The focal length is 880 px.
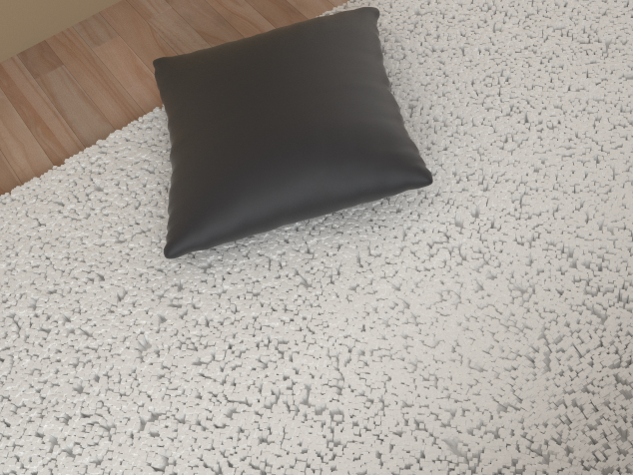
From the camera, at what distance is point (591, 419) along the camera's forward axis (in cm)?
156

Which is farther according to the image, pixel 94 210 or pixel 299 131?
pixel 94 210

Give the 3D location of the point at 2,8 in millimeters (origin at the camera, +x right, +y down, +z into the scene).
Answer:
(-841, -617, 2384)

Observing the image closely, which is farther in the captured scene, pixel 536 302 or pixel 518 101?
pixel 518 101

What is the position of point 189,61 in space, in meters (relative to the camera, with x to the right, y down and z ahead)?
(-0.31, -0.42, 2.11)

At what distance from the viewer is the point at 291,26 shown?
2080 mm

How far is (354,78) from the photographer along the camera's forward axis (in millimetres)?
1927

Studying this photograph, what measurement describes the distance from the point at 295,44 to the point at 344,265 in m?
0.54

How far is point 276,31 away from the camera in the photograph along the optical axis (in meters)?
2.07

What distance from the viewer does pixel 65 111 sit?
232 centimetres

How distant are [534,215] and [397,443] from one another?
0.58 meters

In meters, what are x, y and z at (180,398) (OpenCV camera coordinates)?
(-0.26, 0.31, 1.73)

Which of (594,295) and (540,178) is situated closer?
(594,295)

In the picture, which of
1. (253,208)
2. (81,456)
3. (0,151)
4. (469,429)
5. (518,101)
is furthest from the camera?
(0,151)

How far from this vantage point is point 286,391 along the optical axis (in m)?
1.70

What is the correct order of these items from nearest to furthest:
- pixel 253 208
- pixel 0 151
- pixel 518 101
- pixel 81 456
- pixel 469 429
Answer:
pixel 469 429 < pixel 81 456 < pixel 253 208 < pixel 518 101 < pixel 0 151

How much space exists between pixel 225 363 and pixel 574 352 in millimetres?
674

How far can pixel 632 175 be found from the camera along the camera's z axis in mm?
1856

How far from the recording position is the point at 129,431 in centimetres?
171

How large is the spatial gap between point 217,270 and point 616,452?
87 cm

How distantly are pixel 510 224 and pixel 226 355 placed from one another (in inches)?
25.3

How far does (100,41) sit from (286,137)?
2.94 ft

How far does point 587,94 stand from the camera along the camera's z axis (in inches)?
79.1
